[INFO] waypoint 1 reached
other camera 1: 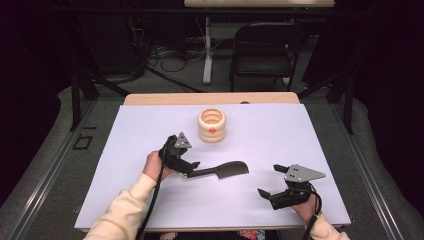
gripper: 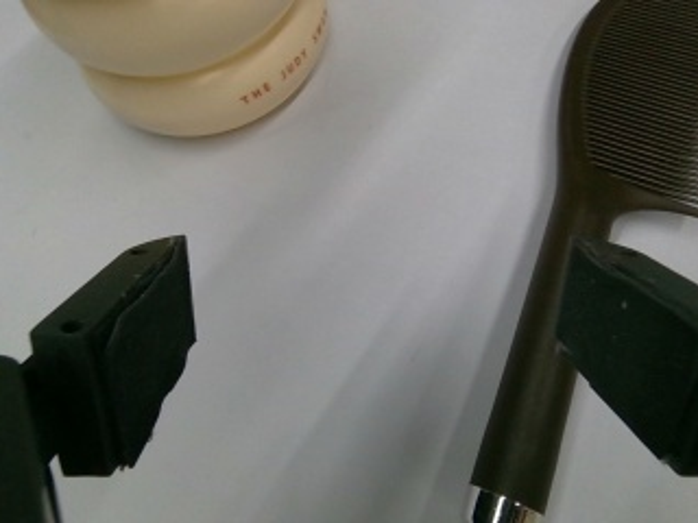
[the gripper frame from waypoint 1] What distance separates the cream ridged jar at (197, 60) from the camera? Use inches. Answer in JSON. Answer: {"estimate_in": 6.0}
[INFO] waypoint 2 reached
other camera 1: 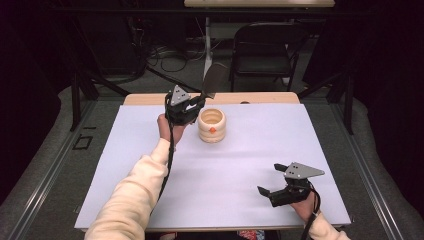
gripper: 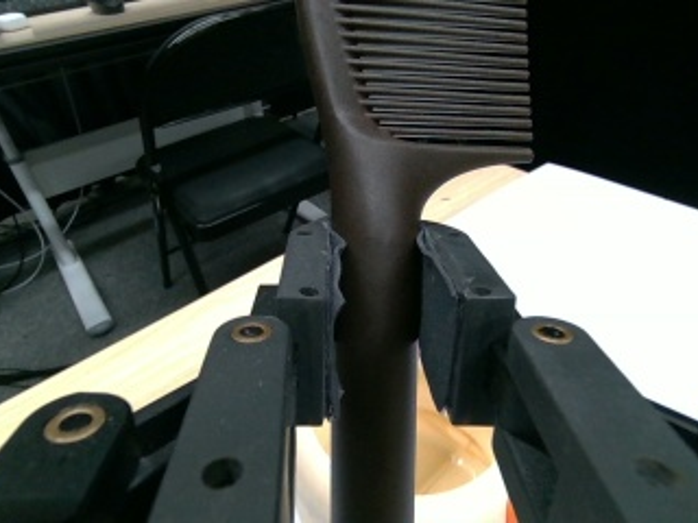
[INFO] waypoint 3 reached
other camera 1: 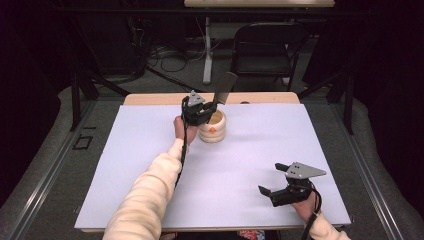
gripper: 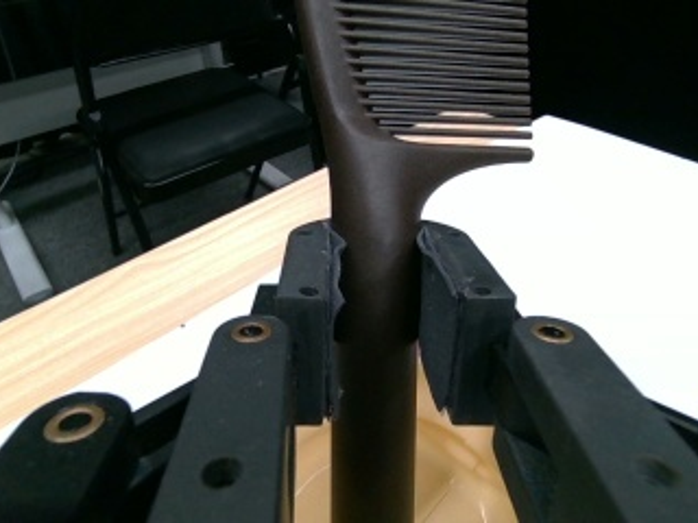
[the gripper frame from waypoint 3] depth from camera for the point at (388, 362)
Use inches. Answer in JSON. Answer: {"estimate_in": 4.0}
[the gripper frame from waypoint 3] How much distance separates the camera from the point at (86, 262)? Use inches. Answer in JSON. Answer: {"estimate_in": 51.7}
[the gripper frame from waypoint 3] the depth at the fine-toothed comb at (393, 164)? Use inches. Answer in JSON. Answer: {"estimate_in": 3.9}
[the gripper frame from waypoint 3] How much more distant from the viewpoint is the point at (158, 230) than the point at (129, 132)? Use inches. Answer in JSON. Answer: {"estimate_in": 18.9}
